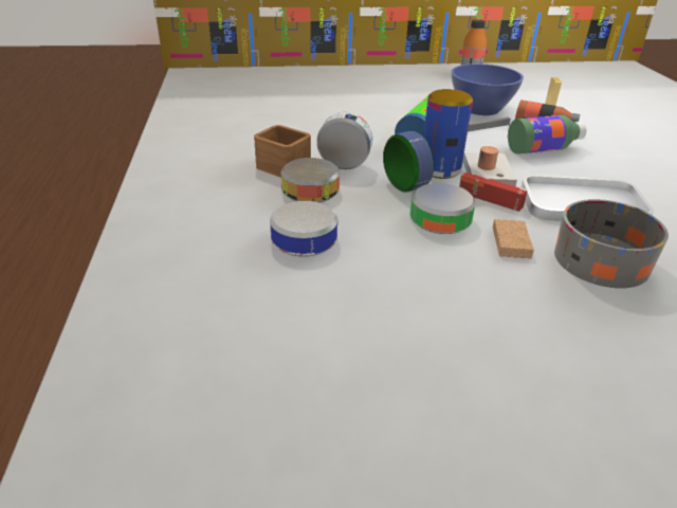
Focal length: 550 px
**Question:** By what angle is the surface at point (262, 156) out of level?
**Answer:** Approximately 90°.

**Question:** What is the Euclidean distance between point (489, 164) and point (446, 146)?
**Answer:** Approximately 7.5 cm.

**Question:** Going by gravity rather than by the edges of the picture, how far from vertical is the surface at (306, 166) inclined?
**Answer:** Approximately 90°.

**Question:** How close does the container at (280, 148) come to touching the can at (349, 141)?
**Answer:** Approximately 0.9 cm.

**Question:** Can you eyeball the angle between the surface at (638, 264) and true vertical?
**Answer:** Approximately 3°.

